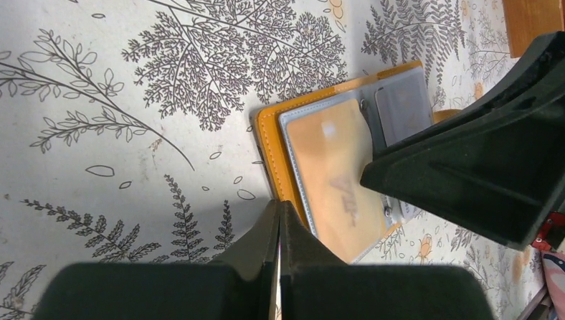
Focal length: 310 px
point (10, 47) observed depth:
93 mm.
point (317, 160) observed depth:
159 mm.
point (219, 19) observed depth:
135 mm.
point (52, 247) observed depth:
99 mm.
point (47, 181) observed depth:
98 mm.
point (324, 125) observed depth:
164 mm.
